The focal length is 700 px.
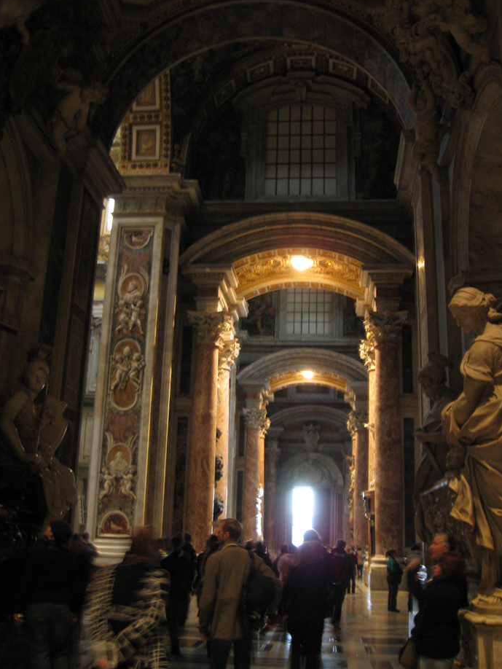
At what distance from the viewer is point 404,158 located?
9.78 m

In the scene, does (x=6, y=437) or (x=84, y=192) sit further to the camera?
(x=84, y=192)

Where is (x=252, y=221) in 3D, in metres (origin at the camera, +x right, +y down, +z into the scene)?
(0.03, -2.39, 14.87)

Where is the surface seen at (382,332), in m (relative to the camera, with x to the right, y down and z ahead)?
(2.71, -0.04, 14.54)

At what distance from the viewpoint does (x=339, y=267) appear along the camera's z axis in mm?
16415

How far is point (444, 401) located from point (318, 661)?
115 inches

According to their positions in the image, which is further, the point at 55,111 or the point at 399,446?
the point at 399,446

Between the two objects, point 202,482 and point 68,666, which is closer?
point 68,666

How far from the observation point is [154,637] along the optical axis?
152 inches

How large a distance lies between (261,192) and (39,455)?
10.7 m

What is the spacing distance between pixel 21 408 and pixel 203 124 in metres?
10.8

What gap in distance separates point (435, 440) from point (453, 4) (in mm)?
4168

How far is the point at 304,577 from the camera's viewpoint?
4906 millimetres

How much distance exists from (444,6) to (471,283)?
109 inches

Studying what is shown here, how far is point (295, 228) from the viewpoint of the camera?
1498cm

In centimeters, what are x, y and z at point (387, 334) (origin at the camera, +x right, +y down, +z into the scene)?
(282, 1, 1456)

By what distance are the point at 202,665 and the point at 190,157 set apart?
11293 millimetres

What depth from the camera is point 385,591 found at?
13.8 meters

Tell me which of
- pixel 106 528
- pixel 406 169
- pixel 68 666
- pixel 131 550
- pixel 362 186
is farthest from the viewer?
pixel 362 186

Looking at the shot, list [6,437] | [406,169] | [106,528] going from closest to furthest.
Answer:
[6,437]
[406,169]
[106,528]

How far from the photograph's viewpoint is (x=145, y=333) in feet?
43.1

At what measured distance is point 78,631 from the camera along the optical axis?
17.2 ft

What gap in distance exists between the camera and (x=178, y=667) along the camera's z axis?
6153 mm
